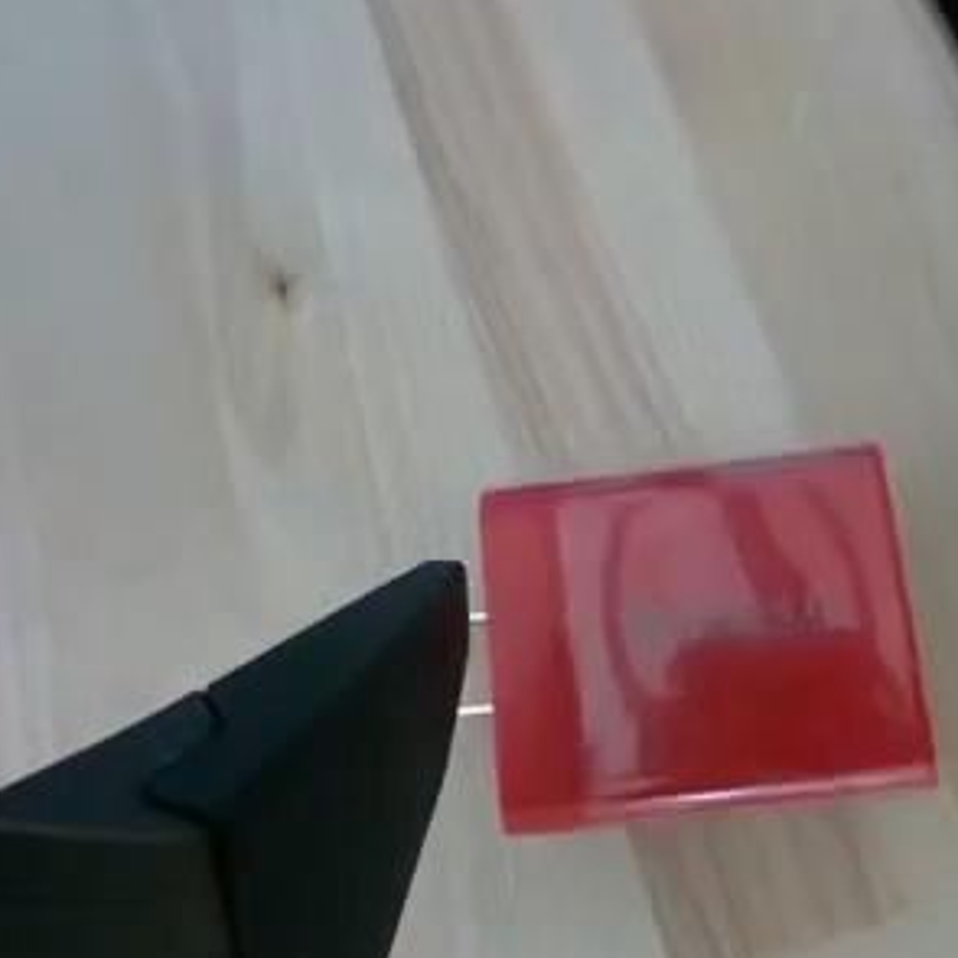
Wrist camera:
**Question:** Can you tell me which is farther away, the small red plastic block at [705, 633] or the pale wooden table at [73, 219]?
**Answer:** the pale wooden table

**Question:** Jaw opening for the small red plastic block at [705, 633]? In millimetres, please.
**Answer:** roughly 56 millimetres

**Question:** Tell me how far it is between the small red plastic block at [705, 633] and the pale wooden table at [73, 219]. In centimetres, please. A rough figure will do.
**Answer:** roughly 15 centimetres

